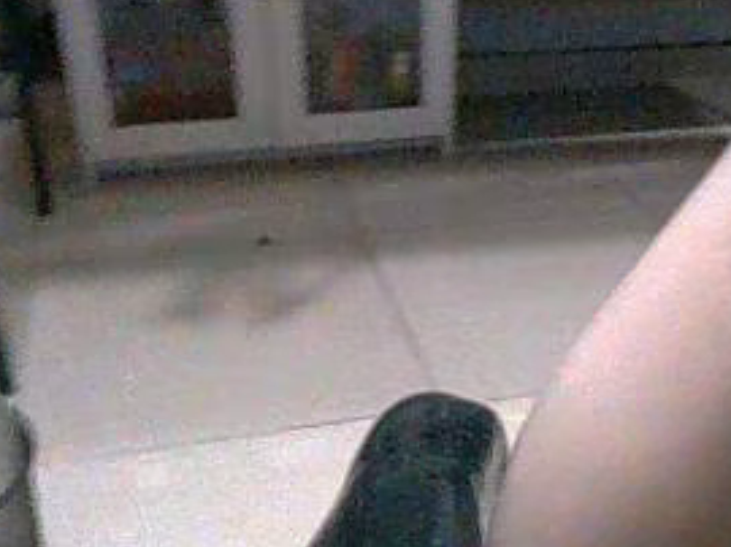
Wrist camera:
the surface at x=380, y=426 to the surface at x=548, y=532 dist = 4 centimeters
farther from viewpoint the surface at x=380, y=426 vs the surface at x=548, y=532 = the surface at x=380, y=426
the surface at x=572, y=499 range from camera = 6 centimeters
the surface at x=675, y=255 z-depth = 6 centimeters
